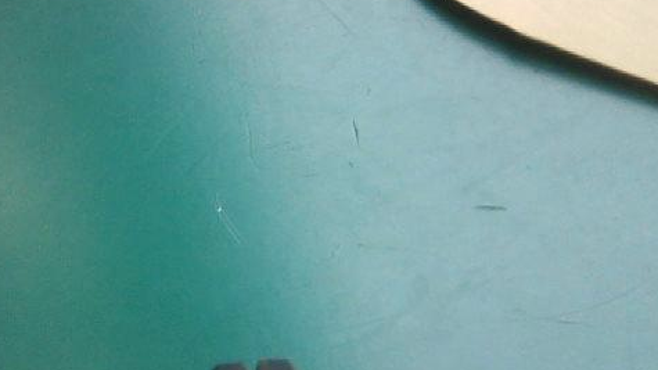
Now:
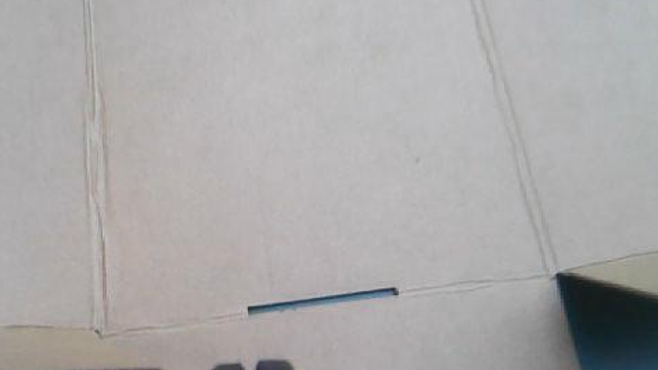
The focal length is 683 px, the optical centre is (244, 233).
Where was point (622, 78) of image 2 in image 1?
out of view
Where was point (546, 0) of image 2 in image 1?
out of view
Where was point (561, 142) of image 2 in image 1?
out of view
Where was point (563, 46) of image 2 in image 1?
out of view
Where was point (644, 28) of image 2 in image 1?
out of view
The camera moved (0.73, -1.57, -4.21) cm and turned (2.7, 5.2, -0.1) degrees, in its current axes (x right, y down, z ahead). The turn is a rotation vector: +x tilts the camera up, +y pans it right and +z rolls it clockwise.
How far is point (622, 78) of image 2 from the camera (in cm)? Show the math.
Same point in image 1: out of view, so can't triangulate
Depth by eye ≈ 30.5 cm
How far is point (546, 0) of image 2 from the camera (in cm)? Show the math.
Same point in image 1: out of view, so can't triangulate
Depth by eye ≈ 31.9 cm
